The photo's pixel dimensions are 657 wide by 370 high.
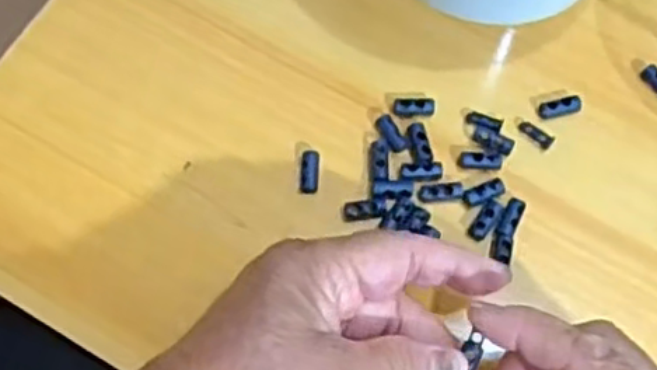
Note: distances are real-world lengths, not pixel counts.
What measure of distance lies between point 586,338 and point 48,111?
25.2 cm

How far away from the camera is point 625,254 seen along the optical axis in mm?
380

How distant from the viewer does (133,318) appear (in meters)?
0.361

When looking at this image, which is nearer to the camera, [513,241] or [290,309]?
[290,309]

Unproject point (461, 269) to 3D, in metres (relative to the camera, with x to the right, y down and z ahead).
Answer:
(0.052, 0.033, 0.332)

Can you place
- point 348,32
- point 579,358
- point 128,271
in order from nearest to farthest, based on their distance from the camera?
point 579,358, point 128,271, point 348,32

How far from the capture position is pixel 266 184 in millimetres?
383

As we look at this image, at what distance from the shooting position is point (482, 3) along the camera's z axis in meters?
0.394

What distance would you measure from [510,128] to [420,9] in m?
0.077

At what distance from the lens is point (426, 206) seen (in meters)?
0.380

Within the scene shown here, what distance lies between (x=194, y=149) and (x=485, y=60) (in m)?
0.145

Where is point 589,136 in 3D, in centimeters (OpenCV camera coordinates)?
(12.1, -2.3, 39.7)

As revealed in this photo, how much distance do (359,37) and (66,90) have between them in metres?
0.141

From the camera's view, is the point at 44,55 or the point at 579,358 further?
the point at 44,55

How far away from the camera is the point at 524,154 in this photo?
0.392 meters

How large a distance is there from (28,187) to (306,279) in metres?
0.149

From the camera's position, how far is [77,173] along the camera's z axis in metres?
0.380

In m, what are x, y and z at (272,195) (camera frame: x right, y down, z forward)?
(-0.025, 0.005, 0.381)

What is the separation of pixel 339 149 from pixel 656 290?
15.2cm

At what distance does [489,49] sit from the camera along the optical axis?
16.19 inches

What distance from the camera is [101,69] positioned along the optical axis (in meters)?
0.395

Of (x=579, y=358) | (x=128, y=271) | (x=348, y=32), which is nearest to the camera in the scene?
(x=579, y=358)

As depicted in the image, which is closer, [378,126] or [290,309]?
[290,309]
